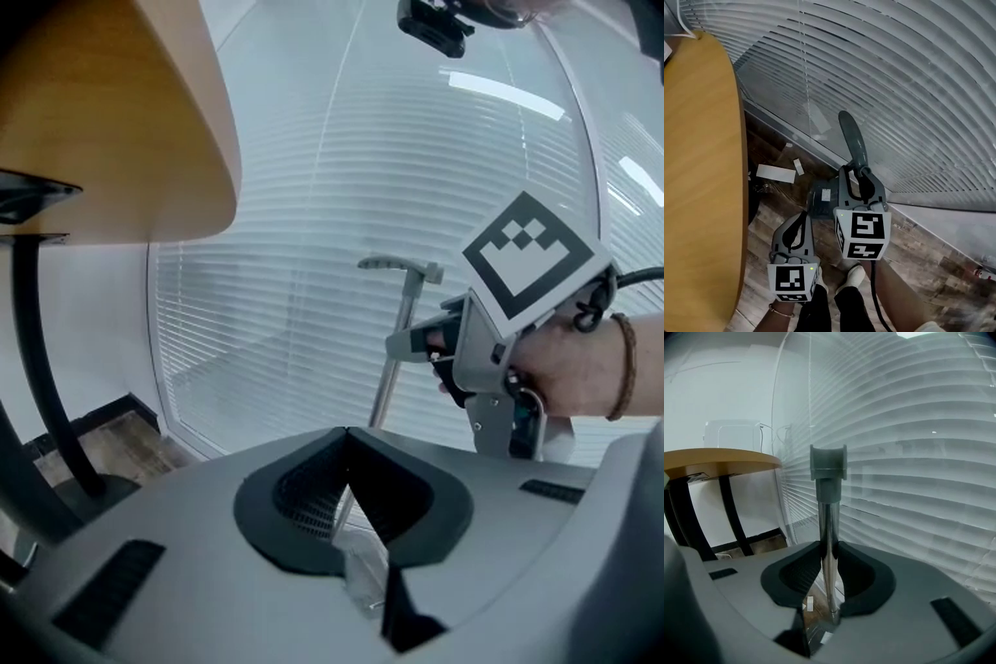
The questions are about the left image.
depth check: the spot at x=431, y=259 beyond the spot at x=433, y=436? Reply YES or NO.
NO
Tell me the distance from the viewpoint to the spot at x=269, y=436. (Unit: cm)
46.7
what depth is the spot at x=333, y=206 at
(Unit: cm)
29.8
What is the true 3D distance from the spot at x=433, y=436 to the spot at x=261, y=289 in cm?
44.3
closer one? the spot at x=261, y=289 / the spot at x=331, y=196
spot at x=331, y=196
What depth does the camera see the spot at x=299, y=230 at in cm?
32.6
